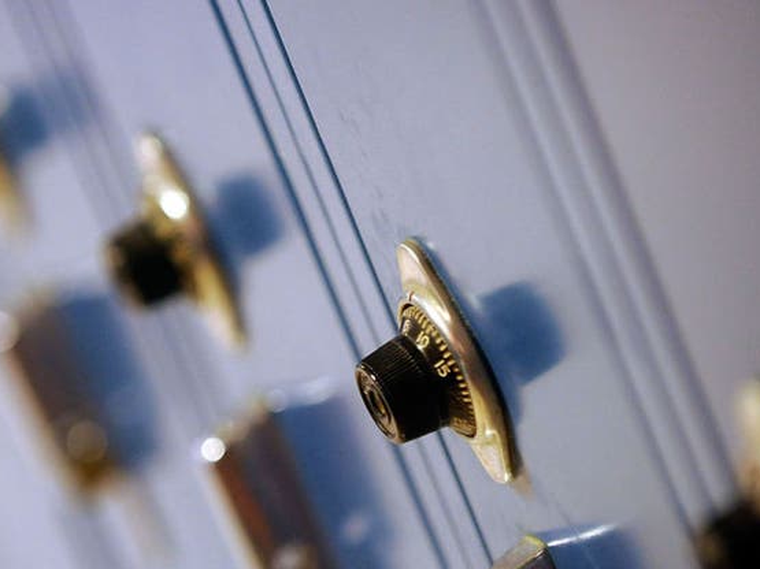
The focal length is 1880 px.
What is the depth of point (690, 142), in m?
0.480
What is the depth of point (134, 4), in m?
0.736
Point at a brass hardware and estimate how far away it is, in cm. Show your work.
Pixel: (436, 374)
Endpoints: (397, 245), (496, 480)
Span in pixels = sqrt((496 - 397)**2 + (480 - 245)**2) = 255 px
True span ~ 8.0 cm
Depth = focal length * true span / span in pixels = 1880 * 8.0 / 255 = 59.0 cm
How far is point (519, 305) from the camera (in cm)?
55.3
